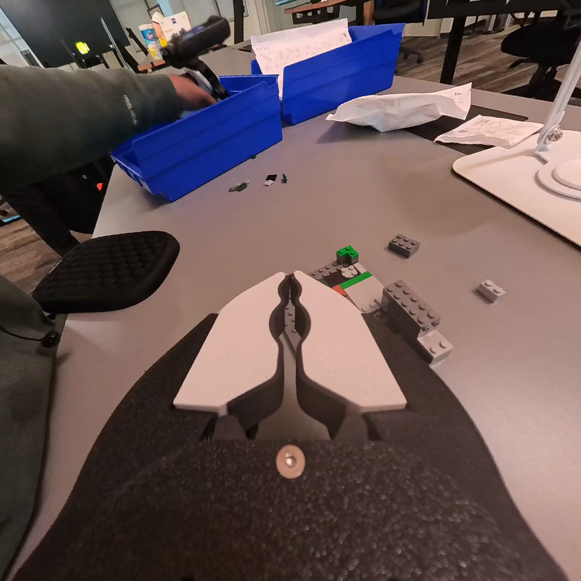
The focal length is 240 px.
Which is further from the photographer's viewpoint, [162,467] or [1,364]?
[1,364]

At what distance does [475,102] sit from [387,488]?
24.49 inches

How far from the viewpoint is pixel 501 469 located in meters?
0.134

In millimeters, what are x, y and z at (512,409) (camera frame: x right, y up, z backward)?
(137, -73, -150)

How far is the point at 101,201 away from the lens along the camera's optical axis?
1086mm

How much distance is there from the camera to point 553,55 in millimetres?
1388

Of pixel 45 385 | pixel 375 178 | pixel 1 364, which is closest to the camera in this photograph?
pixel 1 364

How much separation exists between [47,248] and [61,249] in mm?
1393

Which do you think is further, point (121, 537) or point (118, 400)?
point (118, 400)

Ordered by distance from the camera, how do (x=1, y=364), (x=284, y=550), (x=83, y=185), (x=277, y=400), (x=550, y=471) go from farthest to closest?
1. (x=83, y=185)
2. (x=1, y=364)
3. (x=550, y=471)
4. (x=277, y=400)
5. (x=284, y=550)

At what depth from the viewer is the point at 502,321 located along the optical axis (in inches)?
7.29

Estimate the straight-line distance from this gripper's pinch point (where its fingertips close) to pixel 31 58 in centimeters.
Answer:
568.5

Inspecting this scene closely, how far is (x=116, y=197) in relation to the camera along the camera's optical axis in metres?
0.488

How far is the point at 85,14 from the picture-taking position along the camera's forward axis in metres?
3.655

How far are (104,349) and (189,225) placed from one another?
0.200m

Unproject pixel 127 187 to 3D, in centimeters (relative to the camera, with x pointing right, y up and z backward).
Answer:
(-34.1, 21.5, -51.1)

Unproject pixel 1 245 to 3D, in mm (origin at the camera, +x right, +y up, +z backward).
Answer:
(-2624, 410, -2210)

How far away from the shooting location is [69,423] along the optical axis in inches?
7.97

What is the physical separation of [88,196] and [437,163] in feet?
4.271

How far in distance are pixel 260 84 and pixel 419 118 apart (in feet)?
0.883

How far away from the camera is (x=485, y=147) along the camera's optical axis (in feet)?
1.118

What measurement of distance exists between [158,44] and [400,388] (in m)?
3.290

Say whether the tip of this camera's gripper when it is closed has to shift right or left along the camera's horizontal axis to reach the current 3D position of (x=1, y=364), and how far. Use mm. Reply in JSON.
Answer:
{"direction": "left", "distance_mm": 240}

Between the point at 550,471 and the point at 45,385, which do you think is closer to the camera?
the point at 550,471

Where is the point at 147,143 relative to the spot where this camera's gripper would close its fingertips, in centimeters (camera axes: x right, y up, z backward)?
(-20.6, 20.3, -20.6)

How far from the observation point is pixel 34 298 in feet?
0.974

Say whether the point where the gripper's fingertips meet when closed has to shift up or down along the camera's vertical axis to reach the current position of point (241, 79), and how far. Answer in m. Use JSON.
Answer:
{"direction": "up", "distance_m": 0.424}
